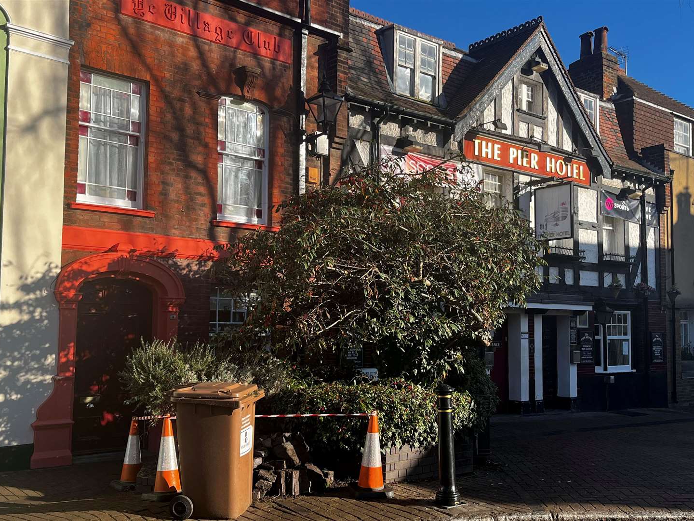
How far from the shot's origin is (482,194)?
10.1 m

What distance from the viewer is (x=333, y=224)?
8.64 meters

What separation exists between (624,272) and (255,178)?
11571mm

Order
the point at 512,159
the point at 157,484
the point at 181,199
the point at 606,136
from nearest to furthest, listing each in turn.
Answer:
1. the point at 157,484
2. the point at 181,199
3. the point at 512,159
4. the point at 606,136

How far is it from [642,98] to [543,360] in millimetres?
8712

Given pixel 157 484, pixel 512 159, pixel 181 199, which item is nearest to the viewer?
pixel 157 484

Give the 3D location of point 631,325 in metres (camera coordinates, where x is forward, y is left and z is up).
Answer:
(19.28, -7.69, -1.77)

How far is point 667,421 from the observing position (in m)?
16.2

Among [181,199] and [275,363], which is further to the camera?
[181,199]

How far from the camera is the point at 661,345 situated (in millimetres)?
19371

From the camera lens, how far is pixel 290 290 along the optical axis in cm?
871

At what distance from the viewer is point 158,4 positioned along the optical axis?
1082cm

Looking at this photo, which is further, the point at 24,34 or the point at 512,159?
the point at 512,159

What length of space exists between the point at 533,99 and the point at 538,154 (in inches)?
55.1

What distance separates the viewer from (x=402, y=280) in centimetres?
870

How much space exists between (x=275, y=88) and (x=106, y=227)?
3.74 meters

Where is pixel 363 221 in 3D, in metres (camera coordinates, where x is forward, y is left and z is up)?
(8.79, -0.20, 0.47)

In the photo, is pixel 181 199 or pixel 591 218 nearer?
pixel 181 199

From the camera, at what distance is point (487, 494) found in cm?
806

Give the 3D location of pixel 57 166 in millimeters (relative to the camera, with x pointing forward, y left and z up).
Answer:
(9598, 3833, 1247)

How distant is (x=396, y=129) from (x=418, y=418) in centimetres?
761

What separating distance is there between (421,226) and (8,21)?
591 cm

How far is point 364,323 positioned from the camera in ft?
28.7
